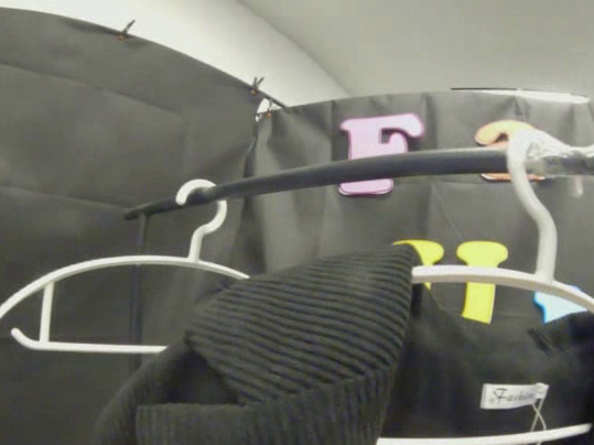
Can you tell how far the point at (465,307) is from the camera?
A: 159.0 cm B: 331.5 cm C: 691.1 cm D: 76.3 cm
D
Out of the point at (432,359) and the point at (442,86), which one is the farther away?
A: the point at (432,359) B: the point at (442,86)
B
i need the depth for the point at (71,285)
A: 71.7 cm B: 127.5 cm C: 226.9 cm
A
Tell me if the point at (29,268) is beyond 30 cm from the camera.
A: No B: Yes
B
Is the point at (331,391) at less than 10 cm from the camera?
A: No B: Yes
B
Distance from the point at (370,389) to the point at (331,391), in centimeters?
1.2 cm
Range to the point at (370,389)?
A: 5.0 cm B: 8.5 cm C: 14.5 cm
B
